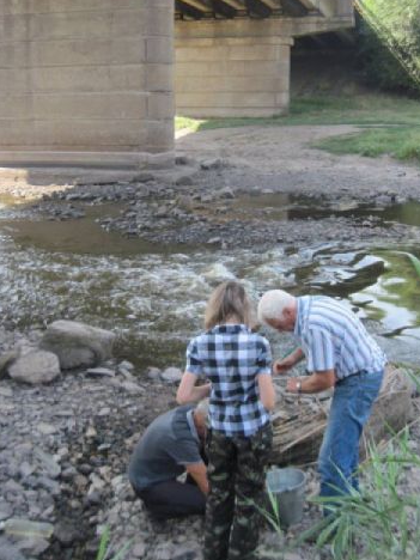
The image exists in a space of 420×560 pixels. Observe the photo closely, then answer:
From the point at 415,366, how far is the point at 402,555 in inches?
170

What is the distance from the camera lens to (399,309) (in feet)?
31.0

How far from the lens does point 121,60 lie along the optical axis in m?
19.7

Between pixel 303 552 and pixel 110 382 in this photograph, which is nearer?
pixel 303 552

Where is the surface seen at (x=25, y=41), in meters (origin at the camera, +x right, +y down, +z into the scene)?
(-5.15, -6.67, 20.52)

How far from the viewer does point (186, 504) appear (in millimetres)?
4596

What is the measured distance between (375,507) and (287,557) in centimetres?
93

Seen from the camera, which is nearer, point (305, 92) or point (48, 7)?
point (48, 7)

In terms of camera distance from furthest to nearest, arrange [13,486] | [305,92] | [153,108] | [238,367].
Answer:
1. [305,92]
2. [153,108]
3. [13,486]
4. [238,367]

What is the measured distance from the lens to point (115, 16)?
19462mm

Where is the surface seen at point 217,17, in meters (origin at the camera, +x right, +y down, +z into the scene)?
(0.33, -12.34, 34.29)

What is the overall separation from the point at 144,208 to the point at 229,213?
1.88 meters

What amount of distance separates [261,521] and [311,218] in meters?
11.3

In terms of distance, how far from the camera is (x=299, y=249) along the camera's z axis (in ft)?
40.9

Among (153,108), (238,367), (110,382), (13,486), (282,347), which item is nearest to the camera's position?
(238,367)

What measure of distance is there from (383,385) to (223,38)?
31604 mm

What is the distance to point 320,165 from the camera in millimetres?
22443

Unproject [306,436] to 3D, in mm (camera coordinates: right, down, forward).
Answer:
(664, 1069, 5073)

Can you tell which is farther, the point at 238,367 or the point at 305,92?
the point at 305,92

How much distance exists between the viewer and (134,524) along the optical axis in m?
4.69

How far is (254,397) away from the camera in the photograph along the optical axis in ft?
13.4

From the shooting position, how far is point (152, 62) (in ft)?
63.6

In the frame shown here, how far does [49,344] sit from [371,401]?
368 cm
